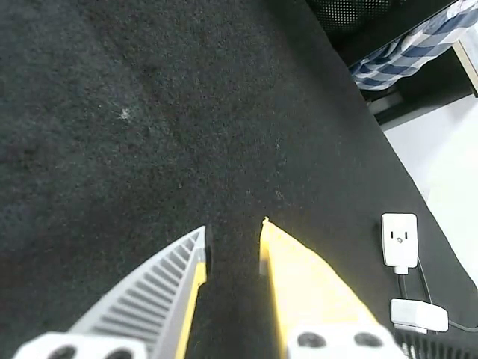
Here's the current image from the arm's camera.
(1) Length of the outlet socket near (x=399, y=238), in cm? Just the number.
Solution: 5.6
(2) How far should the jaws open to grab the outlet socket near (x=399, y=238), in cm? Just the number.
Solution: 3.0
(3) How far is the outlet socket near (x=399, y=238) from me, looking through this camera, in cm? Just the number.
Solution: 31.2
